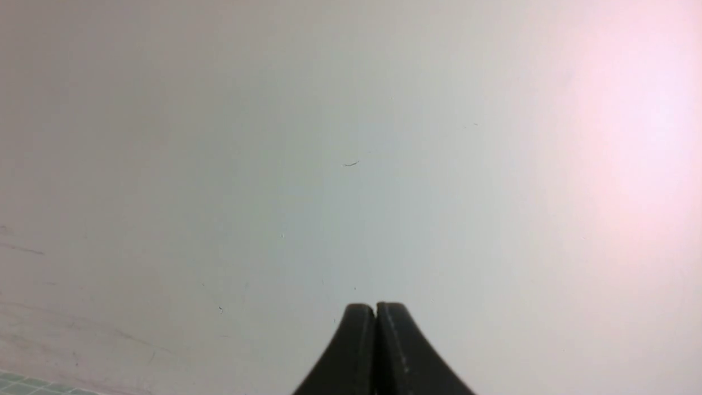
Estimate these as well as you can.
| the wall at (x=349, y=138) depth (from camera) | 74.6 centimetres |
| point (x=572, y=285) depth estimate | 73.8 centimetres |
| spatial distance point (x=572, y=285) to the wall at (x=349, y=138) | 38.9 centimetres |
